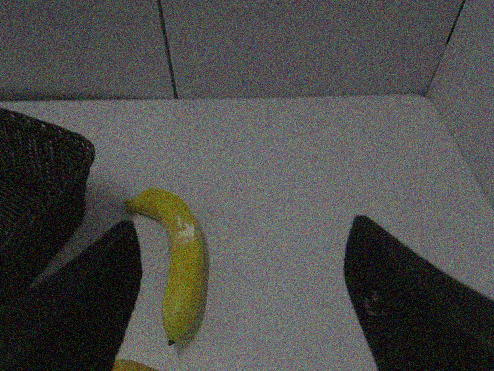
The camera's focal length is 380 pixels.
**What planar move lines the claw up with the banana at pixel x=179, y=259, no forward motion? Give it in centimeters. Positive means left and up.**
[+5.9, -15.0]

